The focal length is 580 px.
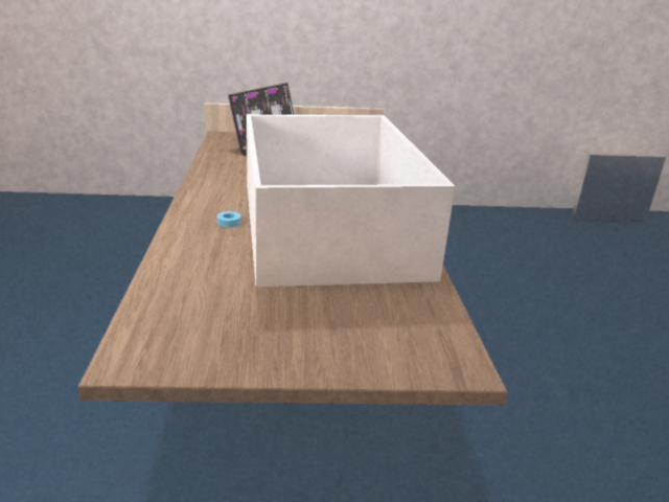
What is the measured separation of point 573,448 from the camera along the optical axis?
2180 millimetres

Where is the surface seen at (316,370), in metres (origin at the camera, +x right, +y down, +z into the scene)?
(-0.031, 0.200, 0.976)

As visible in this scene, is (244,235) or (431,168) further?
(244,235)

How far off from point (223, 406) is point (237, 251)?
1.099 metres

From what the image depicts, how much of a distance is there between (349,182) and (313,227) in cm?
63.2

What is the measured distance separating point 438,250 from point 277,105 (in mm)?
1155

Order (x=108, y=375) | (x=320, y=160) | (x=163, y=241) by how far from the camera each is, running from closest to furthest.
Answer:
(x=108, y=375)
(x=163, y=241)
(x=320, y=160)

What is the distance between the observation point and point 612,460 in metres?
2.137

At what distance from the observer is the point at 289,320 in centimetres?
110.8

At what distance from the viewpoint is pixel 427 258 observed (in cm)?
125.2

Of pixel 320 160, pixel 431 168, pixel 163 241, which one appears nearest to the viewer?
pixel 431 168

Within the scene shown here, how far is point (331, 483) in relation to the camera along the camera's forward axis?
195.3 cm

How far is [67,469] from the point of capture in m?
1.927

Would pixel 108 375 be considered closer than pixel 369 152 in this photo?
Yes

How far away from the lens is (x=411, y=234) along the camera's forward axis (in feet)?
4.002

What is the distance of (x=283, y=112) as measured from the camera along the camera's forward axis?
220.0 centimetres

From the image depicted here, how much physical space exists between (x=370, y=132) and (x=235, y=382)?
1.000m

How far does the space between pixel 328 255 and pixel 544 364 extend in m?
1.777

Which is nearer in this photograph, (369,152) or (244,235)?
(244,235)

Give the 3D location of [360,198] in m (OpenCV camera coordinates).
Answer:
(0.051, -0.105, 1.164)

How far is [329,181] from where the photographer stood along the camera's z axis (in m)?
1.768

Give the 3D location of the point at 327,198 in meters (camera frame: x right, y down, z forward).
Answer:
(-0.014, -0.104, 1.153)

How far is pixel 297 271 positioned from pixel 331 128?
0.629 meters
